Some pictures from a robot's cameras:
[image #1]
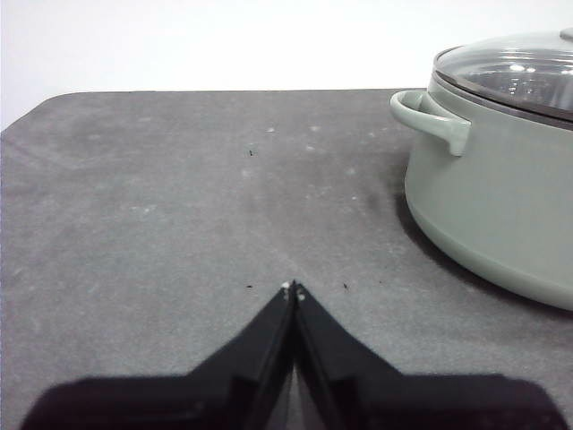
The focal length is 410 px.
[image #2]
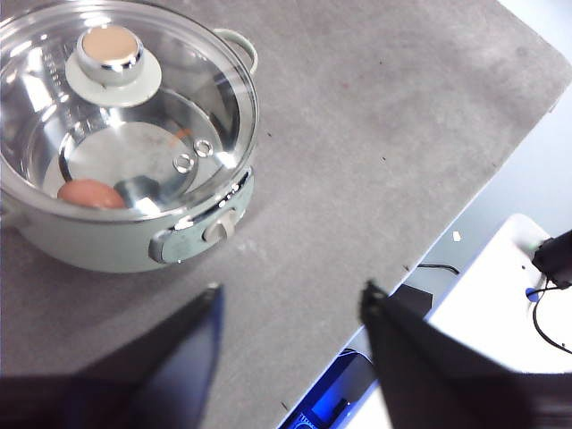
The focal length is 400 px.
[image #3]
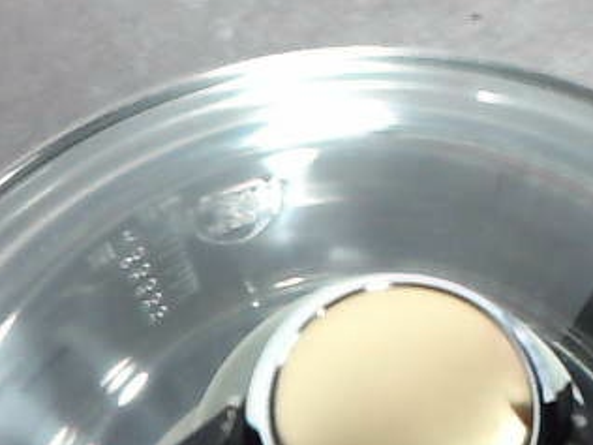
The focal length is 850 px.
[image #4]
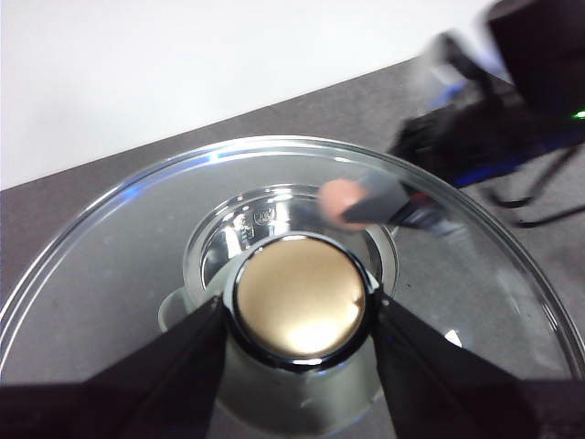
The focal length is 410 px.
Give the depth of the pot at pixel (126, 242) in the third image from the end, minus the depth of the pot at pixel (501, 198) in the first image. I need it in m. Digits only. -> 0.072
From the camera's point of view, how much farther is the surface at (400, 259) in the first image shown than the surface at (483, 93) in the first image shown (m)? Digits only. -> 0.081
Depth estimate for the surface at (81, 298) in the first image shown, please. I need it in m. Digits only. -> 0.297
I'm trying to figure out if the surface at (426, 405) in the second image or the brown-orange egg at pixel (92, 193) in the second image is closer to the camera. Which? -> surface at (426, 405) in the second image
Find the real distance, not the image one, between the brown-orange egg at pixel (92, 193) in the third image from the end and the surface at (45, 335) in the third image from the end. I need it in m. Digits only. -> 0.158
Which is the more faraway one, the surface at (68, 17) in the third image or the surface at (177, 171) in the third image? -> surface at (68, 17) in the third image
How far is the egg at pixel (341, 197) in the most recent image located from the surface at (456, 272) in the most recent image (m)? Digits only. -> 0.460
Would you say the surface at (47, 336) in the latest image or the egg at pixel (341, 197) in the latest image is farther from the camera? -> surface at (47, 336) in the latest image
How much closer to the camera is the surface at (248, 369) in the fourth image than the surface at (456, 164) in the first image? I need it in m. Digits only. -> 0.163
